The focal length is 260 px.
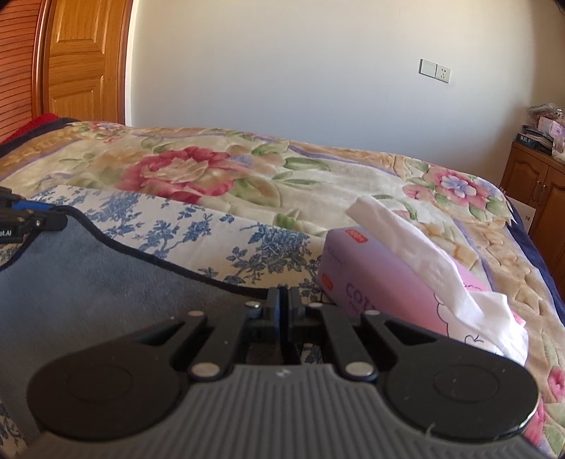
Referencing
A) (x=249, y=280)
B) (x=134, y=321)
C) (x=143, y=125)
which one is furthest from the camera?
(x=143, y=125)

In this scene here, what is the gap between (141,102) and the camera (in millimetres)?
1527

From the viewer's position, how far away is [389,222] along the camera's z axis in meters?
0.155

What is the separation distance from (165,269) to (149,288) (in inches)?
1.08

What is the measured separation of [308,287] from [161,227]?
7.11 inches

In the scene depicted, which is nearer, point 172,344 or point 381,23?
point 172,344

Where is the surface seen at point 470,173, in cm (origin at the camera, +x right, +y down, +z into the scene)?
(108.8, -34.2, 121.9)

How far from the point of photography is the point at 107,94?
130.9 centimetres

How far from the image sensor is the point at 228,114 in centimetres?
145.2

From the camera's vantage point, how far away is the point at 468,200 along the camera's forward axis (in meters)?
0.516

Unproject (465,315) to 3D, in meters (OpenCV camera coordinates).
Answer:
(0.093, 0.043, 0.107)

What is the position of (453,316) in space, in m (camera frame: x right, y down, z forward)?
(0.095, 0.047, 0.119)

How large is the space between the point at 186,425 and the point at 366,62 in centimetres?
148.7

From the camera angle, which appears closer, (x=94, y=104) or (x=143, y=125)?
(x=94, y=104)

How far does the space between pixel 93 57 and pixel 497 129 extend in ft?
8.214

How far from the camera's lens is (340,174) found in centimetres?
54.4

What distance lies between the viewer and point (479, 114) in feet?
3.428

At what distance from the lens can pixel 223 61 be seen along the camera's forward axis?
128.2cm

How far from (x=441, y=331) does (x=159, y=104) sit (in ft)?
6.322

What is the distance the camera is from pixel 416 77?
1074 mm

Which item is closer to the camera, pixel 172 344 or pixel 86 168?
pixel 172 344

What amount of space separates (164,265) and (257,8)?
5.074ft

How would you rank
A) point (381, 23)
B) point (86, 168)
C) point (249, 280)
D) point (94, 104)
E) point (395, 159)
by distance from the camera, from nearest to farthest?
point (249, 280) → point (86, 168) → point (395, 159) → point (381, 23) → point (94, 104)
